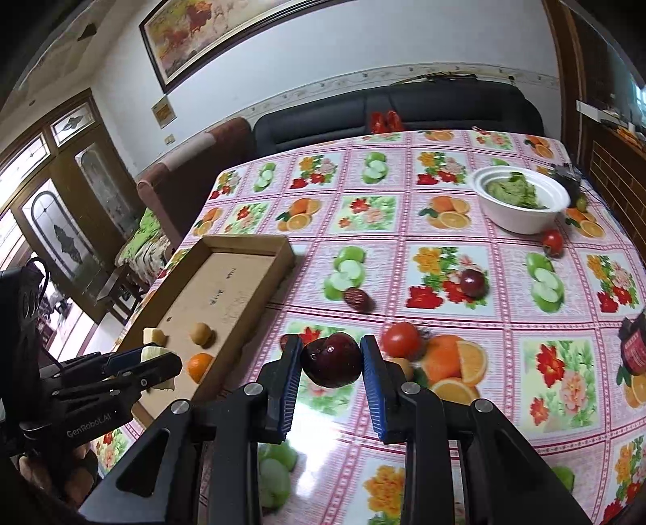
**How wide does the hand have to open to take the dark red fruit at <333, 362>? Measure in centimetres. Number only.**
2.7

